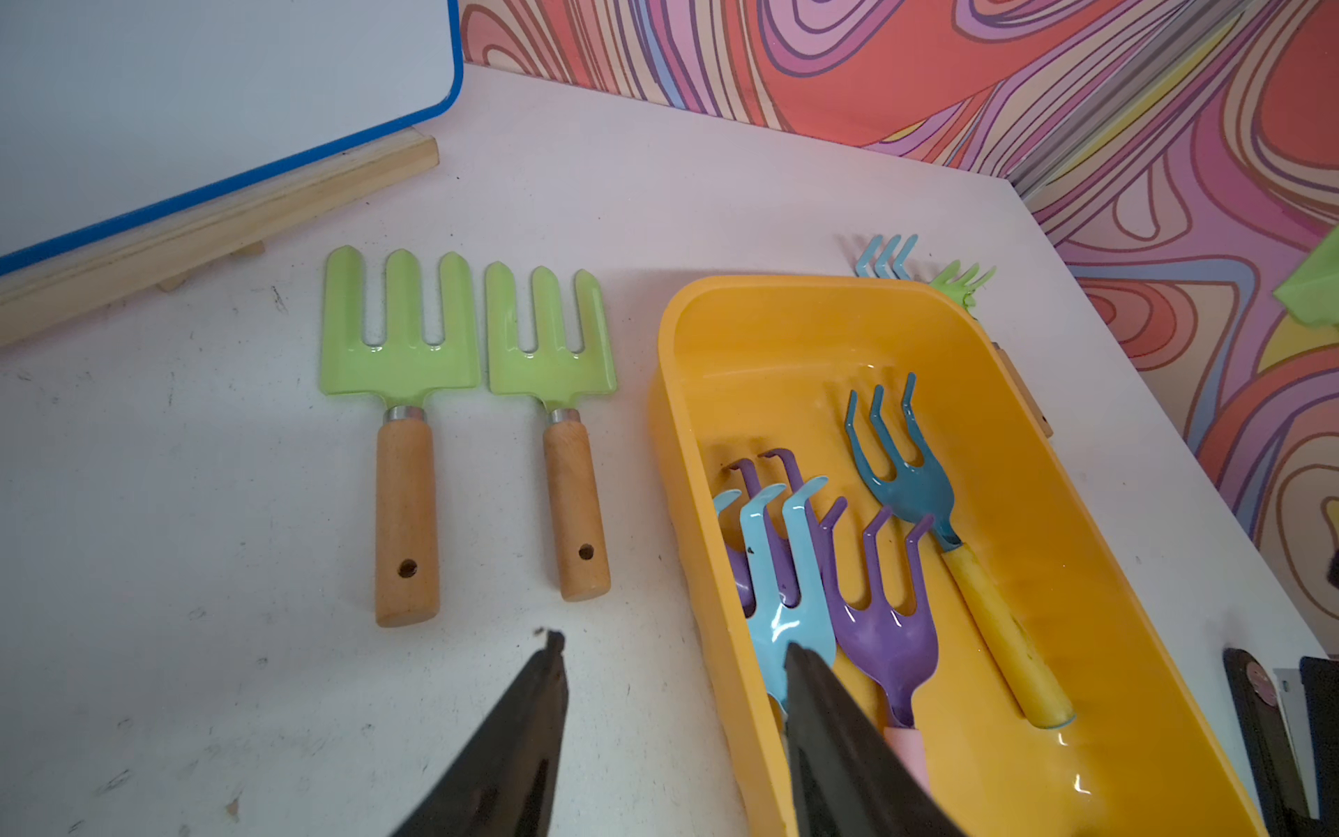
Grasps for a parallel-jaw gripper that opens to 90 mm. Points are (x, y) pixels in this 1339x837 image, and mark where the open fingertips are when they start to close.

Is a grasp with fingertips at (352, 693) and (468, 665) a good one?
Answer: No

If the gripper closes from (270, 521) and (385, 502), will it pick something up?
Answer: No

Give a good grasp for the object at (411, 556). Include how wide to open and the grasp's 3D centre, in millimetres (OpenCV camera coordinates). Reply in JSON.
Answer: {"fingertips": [[349, 521], [464, 504]], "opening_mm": 44, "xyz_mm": [-114, 41, 205]}

